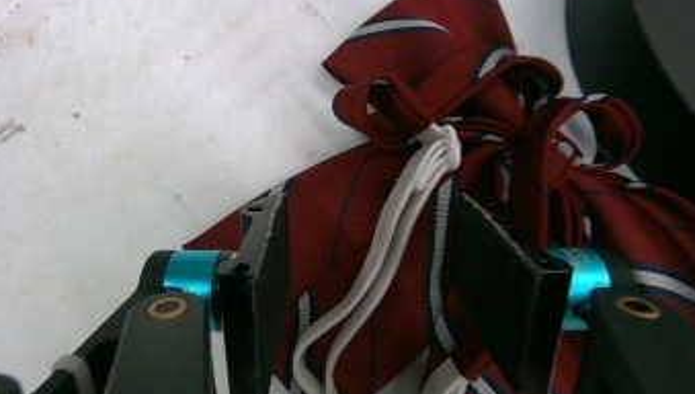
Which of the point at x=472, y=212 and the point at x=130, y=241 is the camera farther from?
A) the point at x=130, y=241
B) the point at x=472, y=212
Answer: A
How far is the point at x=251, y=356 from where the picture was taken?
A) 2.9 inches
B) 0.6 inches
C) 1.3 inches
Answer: A
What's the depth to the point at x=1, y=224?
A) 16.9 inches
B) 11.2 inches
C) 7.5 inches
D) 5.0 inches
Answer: D
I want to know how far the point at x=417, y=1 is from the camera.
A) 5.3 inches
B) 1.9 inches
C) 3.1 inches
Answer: A
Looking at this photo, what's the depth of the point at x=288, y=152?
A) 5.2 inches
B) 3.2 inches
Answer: A
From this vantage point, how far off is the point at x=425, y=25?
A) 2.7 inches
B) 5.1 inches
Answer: B
